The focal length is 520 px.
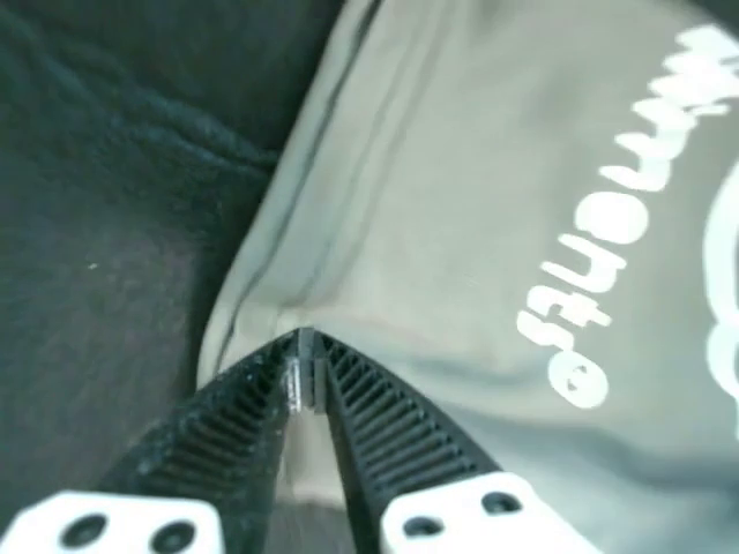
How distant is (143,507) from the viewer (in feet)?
0.234

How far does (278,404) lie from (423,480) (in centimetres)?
3.6

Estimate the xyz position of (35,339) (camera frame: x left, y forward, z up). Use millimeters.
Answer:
(121, 189, -24)

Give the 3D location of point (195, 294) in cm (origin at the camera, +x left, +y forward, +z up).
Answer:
(5.9, 17.8, -0.7)

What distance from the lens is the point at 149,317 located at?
18.2 cm

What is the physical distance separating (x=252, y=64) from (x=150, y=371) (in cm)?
11.0

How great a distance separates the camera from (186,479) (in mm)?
80

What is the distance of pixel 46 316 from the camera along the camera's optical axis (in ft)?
0.617

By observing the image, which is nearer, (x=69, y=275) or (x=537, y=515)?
(x=537, y=515)

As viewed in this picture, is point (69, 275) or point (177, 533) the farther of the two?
point (69, 275)

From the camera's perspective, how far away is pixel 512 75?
0.161 m

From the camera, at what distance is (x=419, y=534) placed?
7.3cm

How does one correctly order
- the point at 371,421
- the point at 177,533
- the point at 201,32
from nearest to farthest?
the point at 177,533, the point at 371,421, the point at 201,32

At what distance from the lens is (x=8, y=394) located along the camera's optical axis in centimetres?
19.3

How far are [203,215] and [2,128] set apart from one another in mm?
81

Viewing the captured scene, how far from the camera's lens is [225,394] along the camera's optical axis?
0.102 m
